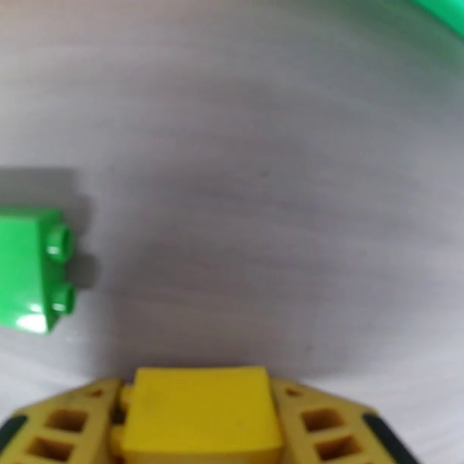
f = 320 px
Moving the center of a region of interest from the loose green square brick seen at <1, 267> over to the glossy yellow studded plastic brick seen at <200, 405>, is the horizontal move to the right or left? Answer: Right
After turning this image a quarter turn clockwise, is the glossy yellow studded plastic brick seen at <200, 405> below or above the loose green square brick seen at <1, 267>? Answer: Below
